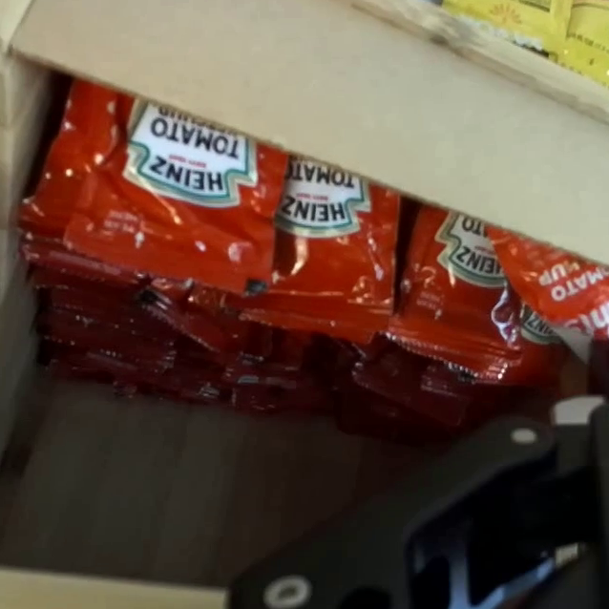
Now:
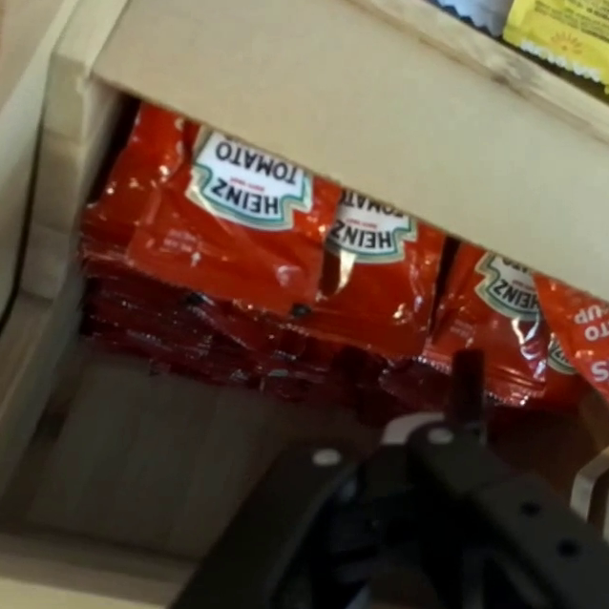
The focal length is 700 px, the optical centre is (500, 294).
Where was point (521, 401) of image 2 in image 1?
[498, 374]
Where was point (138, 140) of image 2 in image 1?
[71, 127]
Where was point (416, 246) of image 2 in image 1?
[371, 216]
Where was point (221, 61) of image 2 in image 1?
[149, 31]
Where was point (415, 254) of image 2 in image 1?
[371, 225]
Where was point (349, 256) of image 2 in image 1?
[303, 231]
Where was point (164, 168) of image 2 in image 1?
[100, 154]
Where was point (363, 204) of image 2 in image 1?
[311, 177]
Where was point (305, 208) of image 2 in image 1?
[251, 182]
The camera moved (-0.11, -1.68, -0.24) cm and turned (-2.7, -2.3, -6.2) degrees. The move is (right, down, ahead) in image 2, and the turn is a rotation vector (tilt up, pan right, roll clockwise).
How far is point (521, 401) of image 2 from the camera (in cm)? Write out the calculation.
Same point in image 1: (498, 374)
Lens distortion: small
Without the rotation = (498, 374) rotated by (2.7, 2.3, 6.2) degrees = (519, 342)
Shift in y = 342 - 401 = -59 px
Pixels from centre = 342 - 294 = 48 px
Depth = (focal length · move down - pixels from centre · move ahead) / shift = (700 · (-1.68) - 48 · (-0.24)) / (-59) = (-1176 - (-11.52)) / (-59) = -1164.48 / (-59) = 19.7 cm
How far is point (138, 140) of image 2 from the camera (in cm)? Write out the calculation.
Same point in image 1: (71, 127)
Lens distortion: small
Without the rotation = (71, 127) rotated by (2.7, 2.3, 6.2) degrees = (125, 52)
Shift in y = 52 - 140 = -88 px
Pixels from centre = 52 - 294 = -242 px
Depth = (focal length · move down - pixels from centre · move ahead) / shift = (700 · (-1.68) - (-242) · (-0.24)) / (-88) = (-1176 - 58.08) / (-88) = -1234.08 / (-88) = 14.0 cm
